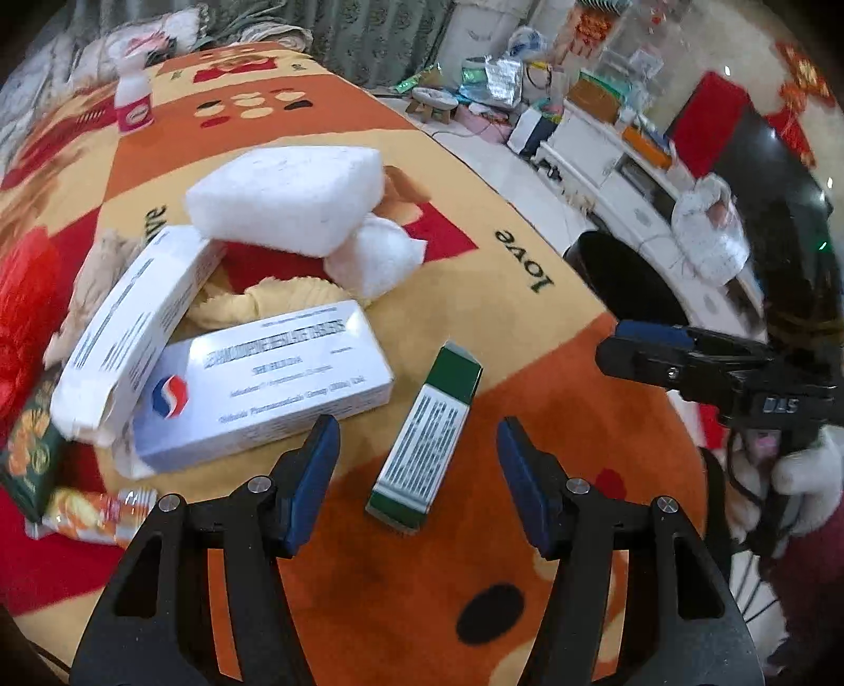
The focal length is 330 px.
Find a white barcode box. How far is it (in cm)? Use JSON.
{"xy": [409, 482], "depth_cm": 10.5}
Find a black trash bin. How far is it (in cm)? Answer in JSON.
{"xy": [631, 289], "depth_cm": 37.0}
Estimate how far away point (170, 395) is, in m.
0.097
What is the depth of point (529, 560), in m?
0.120
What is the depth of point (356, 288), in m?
0.150
